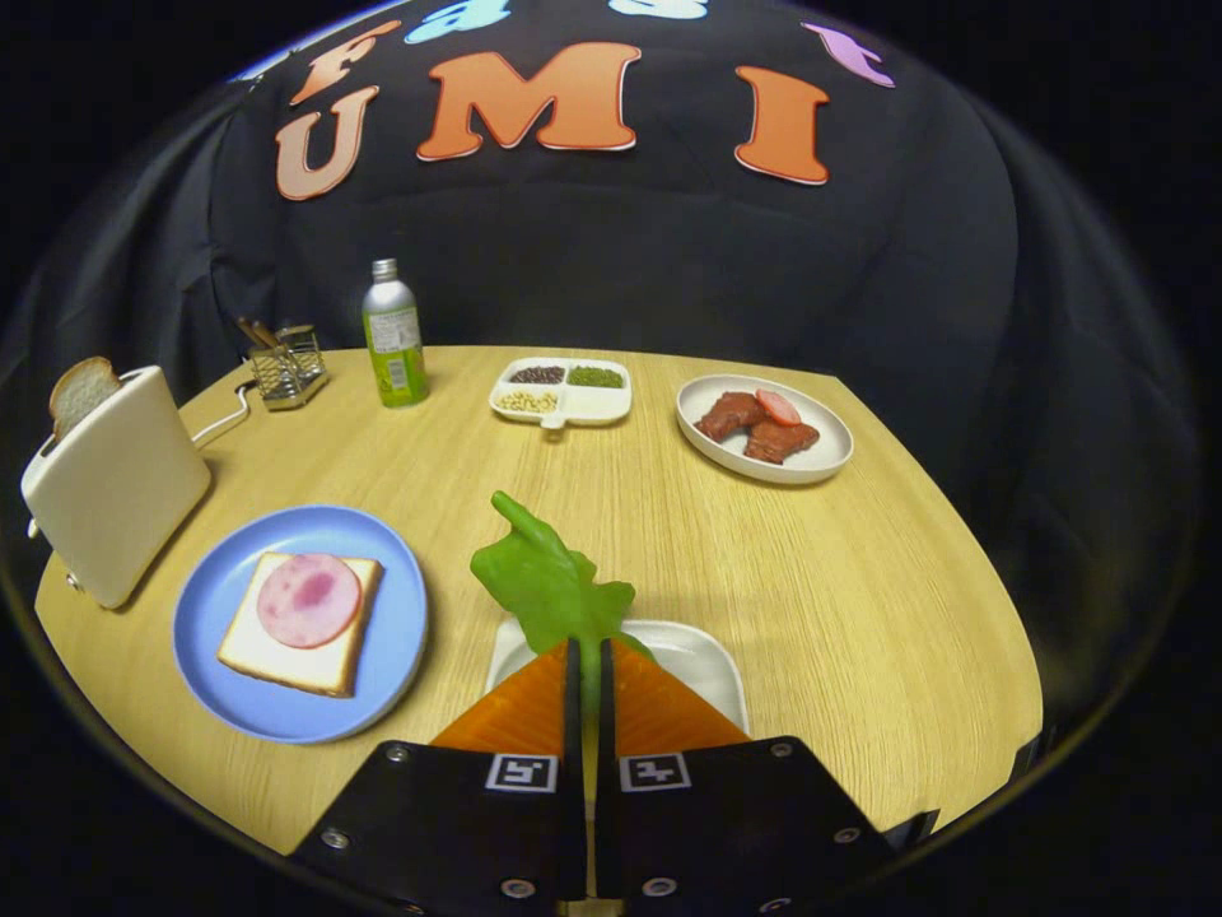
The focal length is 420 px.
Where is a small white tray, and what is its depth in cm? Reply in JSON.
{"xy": [595, 405], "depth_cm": 44.9}
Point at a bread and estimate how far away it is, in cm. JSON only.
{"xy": [317, 670], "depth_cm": 16.5}
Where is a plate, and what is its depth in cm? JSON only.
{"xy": [696, 403], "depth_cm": 47.1}
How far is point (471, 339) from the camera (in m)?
0.70
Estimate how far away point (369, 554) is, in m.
0.26
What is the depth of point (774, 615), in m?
0.25
